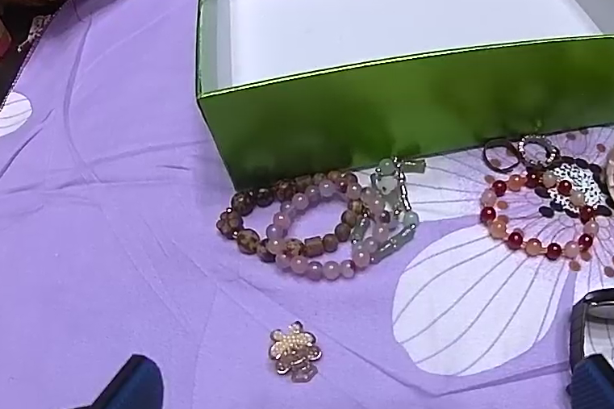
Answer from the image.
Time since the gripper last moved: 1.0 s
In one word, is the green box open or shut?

Open

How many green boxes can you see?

There is one green box.

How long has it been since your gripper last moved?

It has been 1.0 s since my gripper last moved.

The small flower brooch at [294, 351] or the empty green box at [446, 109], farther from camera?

The empty green box.

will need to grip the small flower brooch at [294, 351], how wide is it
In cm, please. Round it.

About 2 cm.

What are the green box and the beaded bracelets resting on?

a purple floral cloth

